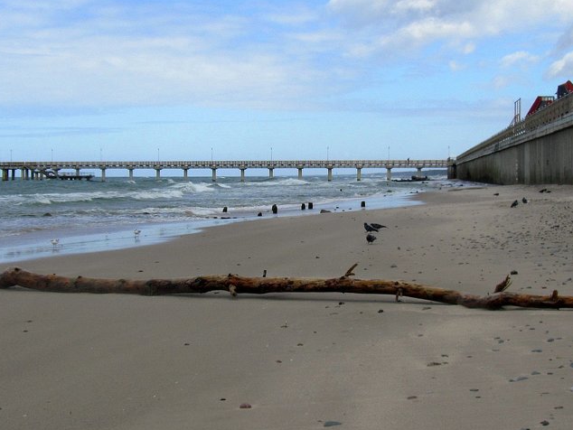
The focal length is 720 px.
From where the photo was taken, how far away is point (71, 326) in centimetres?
618

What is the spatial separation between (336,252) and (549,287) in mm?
4178

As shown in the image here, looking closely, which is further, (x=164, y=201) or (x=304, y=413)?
(x=164, y=201)

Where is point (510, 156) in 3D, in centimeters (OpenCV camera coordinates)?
(1310, -342, 4315)

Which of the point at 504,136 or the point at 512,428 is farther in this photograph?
the point at 504,136

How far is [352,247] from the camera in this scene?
1138 cm

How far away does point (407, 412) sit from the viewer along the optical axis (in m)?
3.70

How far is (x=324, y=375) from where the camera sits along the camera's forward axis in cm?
448

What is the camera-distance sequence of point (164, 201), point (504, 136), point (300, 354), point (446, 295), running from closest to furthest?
point (300, 354) → point (446, 295) → point (164, 201) → point (504, 136)

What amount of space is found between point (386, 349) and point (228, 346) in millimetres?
1162

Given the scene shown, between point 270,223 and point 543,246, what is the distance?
8910 mm

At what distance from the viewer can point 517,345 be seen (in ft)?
16.6

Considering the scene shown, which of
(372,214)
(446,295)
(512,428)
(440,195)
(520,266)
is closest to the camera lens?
(512,428)

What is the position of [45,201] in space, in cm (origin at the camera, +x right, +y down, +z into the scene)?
(-1245, -67, 3651)

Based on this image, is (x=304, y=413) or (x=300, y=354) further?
(x=300, y=354)

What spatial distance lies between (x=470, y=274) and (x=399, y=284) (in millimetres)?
1723

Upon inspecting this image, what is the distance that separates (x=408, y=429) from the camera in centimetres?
345

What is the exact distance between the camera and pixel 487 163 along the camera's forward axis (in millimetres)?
55892

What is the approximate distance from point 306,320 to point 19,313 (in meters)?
2.80

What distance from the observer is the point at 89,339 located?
18.6 ft

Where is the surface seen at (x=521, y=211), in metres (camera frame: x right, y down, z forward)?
(4.57, -0.06, 14.38)

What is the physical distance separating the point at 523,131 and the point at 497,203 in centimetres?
2284

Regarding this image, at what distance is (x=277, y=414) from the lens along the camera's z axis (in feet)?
12.4
